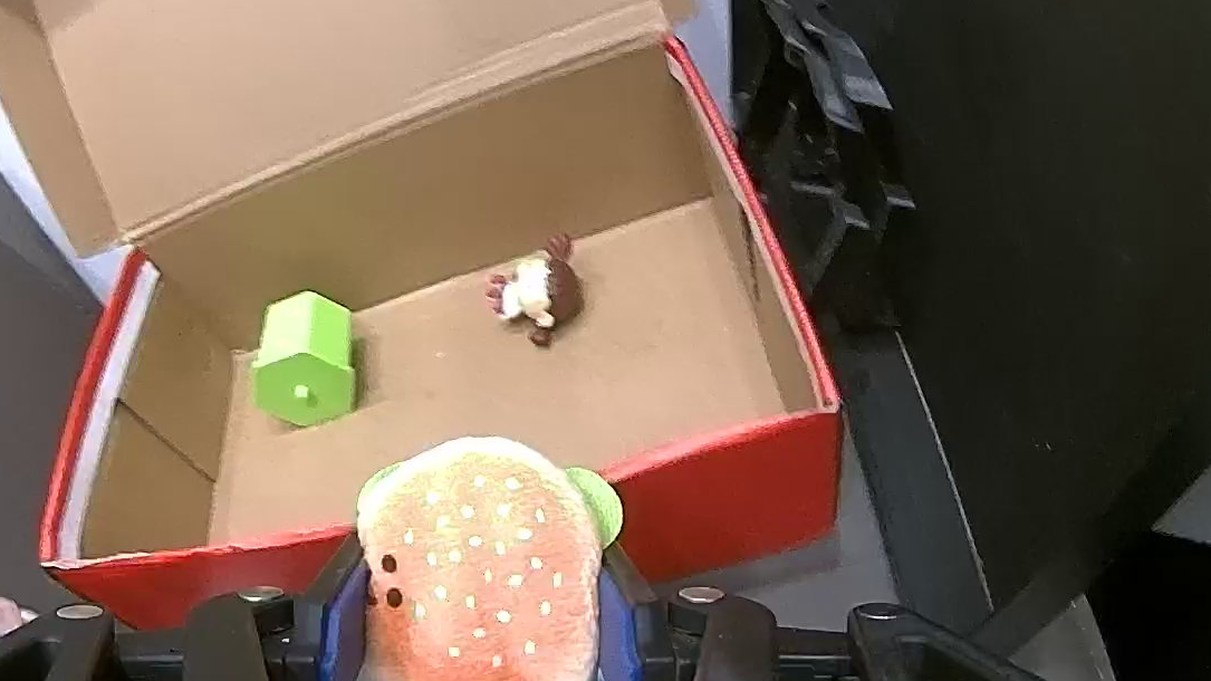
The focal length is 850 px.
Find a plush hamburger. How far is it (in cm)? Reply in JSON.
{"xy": [479, 590], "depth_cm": 12.2}
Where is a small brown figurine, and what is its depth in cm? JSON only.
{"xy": [535, 294], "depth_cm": 40.7}
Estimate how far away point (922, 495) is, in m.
0.298
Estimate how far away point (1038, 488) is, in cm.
23.2
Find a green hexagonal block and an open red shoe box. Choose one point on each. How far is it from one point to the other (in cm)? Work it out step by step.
Green hexagonal block: pixel (306, 361), depth ~ 41.7 cm
Open red shoe box: pixel (728, 487), depth ~ 26.3 cm
Difference in the image plane ~ 17.3 cm
Depth difference = 41.7 - 26.3 = 15.4 cm
Total distance = sqrt(difference in the image plane**2 + depth difference**2) = sqrt(17.3**2 + 15.4**2) = 23.2 cm
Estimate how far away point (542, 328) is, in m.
0.421
